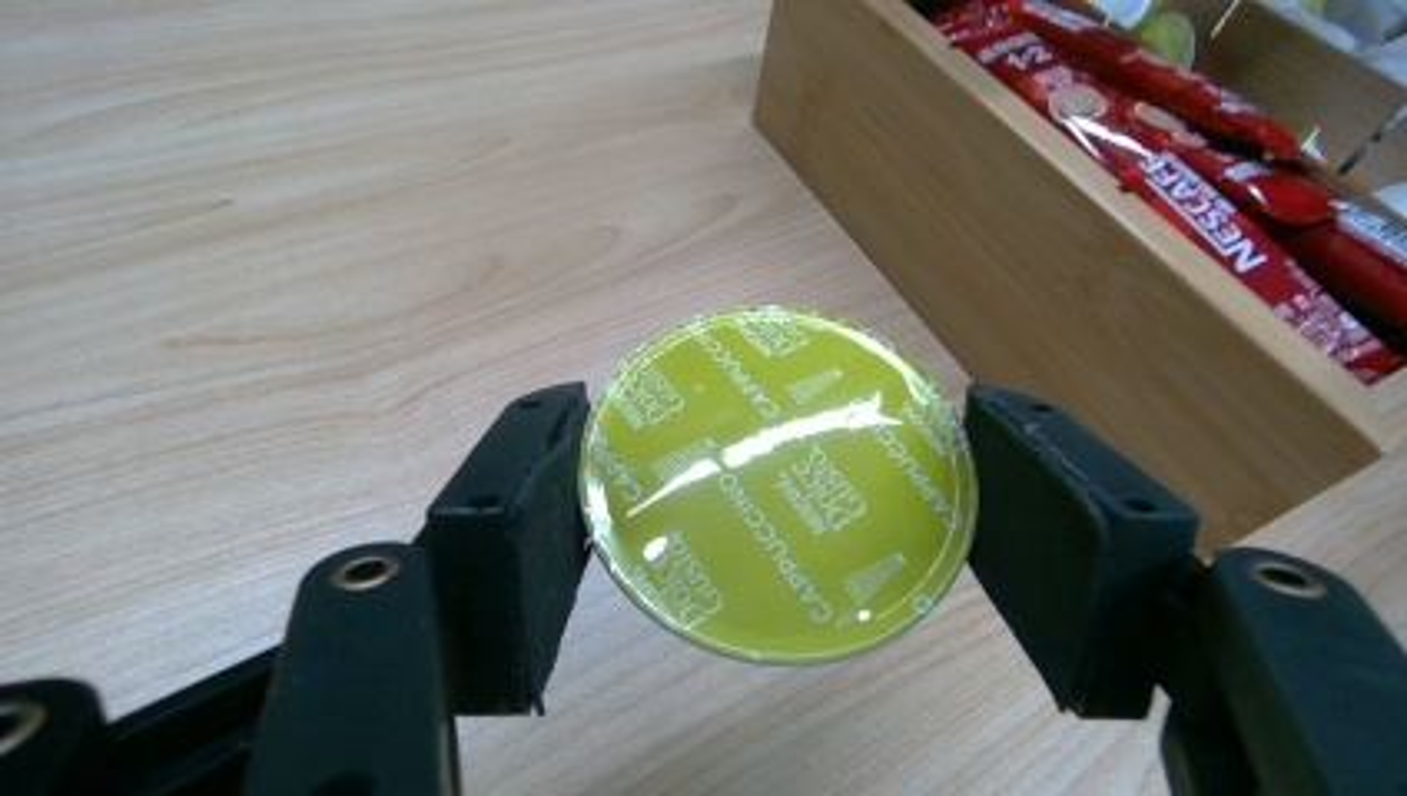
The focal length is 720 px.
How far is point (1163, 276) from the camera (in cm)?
16.6
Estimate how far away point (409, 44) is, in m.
0.307
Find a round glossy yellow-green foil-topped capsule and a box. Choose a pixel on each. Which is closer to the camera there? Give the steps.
Round glossy yellow-green foil-topped capsule: pixel (778, 479), depth ≈ 8.2 cm
Box: pixel (1083, 310), depth ≈ 18.9 cm
Compare the depths: 8.2 < 18.9
Closer to the camera: round glossy yellow-green foil-topped capsule
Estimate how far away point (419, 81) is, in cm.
29.3
